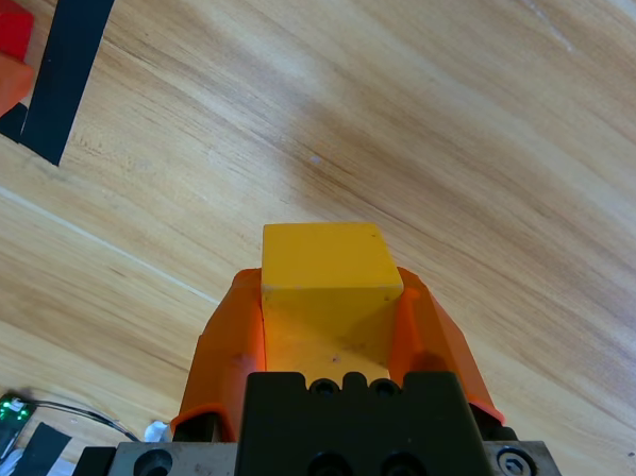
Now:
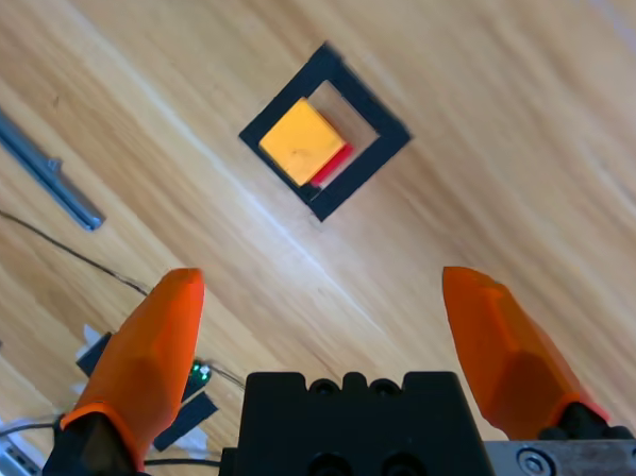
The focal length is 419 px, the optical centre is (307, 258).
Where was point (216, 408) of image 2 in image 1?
[67, 436]
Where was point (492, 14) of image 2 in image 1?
out of view
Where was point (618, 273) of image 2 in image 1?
[583, 125]
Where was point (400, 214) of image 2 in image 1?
[172, 116]
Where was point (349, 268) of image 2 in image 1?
[136, 227]
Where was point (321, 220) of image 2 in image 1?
[56, 162]
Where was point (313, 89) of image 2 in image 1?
out of view
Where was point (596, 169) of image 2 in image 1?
out of view
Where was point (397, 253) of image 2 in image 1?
[196, 185]
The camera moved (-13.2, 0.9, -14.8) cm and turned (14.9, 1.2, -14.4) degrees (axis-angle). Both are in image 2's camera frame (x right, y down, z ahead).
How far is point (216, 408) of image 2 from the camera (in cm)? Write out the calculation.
Match in image 1: (67, 436)
Lens distortion: small
Without the rotation = (67, 436) rotated by (-14.9, -1.2, 14.4) degrees = (-38, 504)
Parallax in x = -38 - 216 = -254 px
Pixels from centre = -38 - 307 = -345 px
Depth = (focal length × move right - pixels from centre × move ahead) / parallax = (419 × (-13.2) - (-345) × (-14.8)) / (-254) = (-5530.8 - 5106) / (-254) = -10636.8 / (-254) = 41.9 cm
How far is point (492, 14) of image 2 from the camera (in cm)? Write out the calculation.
Match in image 1: out of view, so can't triangulate
Depth ≈ 30.6 cm
